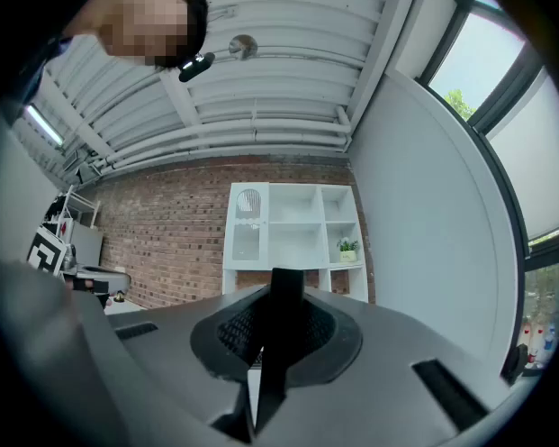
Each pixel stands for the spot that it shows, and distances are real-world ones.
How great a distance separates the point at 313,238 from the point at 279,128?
1.184 m

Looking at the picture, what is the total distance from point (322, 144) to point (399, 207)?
105.2cm

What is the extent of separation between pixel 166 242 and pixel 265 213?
1.107 m

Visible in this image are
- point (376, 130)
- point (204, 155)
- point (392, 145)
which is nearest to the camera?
point (392, 145)

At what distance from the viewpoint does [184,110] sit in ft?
3.205

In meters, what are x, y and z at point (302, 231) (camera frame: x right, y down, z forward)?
(0.194, 0.066, 1.163)

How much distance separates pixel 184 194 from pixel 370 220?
2006 mm

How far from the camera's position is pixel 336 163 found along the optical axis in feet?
4.972

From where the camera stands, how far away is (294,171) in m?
1.438

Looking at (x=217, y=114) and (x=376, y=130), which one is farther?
(x=217, y=114)

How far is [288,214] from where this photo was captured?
1.213 metres

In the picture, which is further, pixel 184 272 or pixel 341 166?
pixel 341 166

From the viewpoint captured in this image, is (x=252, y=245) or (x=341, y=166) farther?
(x=341, y=166)

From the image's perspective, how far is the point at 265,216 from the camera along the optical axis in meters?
0.952

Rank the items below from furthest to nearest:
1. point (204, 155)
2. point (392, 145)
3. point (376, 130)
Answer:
point (204, 155) > point (376, 130) > point (392, 145)

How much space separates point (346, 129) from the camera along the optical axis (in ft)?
3.632

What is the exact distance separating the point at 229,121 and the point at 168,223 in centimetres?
121.4

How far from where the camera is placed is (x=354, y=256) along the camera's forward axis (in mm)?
879

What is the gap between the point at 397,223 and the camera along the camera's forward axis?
88.7 centimetres

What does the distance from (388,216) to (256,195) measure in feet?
3.712

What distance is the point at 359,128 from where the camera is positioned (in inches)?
48.04

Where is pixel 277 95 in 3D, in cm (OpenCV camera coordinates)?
(-2.6, -132.2, 109.6)

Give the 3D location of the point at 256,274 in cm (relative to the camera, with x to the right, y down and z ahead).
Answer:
(-19.6, 44.1, 114.0)
